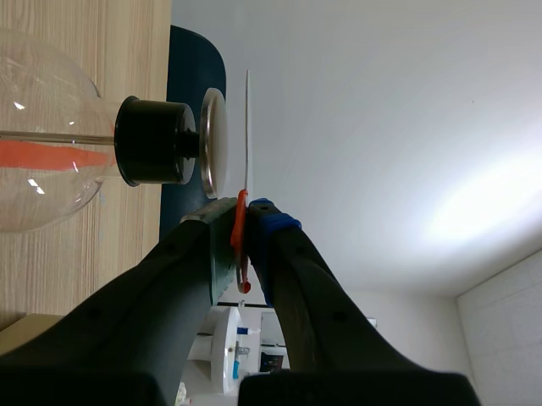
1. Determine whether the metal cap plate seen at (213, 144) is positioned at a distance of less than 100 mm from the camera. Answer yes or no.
No.
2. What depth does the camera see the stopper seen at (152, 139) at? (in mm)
135 mm.
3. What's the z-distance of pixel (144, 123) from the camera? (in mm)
135 mm.
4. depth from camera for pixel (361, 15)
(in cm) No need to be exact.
90 cm.
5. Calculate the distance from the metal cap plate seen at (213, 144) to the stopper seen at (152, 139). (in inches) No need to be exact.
1 in.
